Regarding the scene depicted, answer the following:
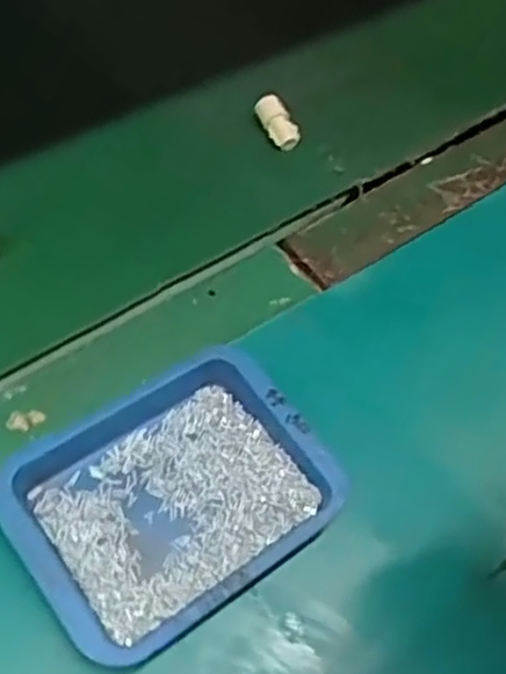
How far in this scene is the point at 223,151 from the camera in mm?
599

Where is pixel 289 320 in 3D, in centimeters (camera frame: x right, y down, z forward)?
(2.3, -1.0, 50.8)

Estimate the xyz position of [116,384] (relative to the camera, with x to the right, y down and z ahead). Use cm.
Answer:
(-7.9, 2.8, 46.9)

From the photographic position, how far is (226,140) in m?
0.597

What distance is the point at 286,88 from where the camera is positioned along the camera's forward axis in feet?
2.147

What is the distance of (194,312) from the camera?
0.502m

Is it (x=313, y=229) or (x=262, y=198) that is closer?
(x=313, y=229)

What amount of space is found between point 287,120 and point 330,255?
0.402 feet

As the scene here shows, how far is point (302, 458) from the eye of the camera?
1.422 ft

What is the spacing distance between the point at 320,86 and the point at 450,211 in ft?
0.564

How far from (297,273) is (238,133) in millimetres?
135

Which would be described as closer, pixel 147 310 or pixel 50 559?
pixel 50 559

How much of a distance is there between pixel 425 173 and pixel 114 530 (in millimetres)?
349

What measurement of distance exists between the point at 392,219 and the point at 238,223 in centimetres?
12.4

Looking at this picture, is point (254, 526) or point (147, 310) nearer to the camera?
point (254, 526)

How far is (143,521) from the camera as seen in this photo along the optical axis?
419 millimetres

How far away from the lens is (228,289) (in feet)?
1.687

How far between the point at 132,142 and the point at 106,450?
253mm

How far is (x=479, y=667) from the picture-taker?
0.432m

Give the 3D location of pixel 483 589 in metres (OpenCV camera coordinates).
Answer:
(0.129, 0.142, 0.442)

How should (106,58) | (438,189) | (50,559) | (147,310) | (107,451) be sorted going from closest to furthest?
(50,559) → (107,451) → (147,310) → (438,189) → (106,58)

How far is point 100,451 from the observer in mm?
435

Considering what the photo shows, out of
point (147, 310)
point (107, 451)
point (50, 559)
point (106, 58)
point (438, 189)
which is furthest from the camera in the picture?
point (106, 58)
